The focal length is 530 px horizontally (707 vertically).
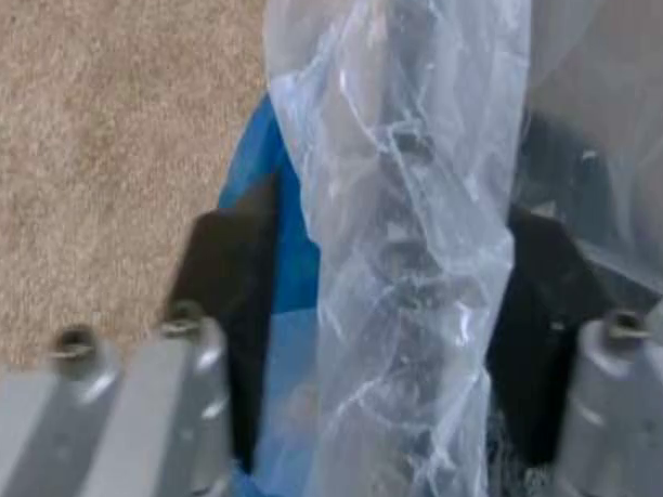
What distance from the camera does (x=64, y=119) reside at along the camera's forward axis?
323 mm

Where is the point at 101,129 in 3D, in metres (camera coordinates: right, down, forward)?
(-0.144, -0.056, 0.325)

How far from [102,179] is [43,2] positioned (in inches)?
3.83

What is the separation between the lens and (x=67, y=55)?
328 mm

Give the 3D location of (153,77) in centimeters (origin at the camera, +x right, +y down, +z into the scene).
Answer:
(-11.3, -8.2, 33.1)

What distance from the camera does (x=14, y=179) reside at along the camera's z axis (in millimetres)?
317

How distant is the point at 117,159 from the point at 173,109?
0.137ft

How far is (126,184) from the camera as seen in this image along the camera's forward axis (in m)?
0.32

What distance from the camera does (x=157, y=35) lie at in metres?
0.33

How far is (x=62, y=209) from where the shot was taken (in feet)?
1.04

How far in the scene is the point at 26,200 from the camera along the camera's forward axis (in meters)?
0.32

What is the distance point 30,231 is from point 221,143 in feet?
0.40

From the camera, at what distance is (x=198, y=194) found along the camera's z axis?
0.33m

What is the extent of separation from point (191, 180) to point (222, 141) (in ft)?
0.09

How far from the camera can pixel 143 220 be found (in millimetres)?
322

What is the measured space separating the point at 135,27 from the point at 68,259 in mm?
118

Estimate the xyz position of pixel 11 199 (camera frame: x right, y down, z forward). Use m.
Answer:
(-0.195, -0.022, 0.316)
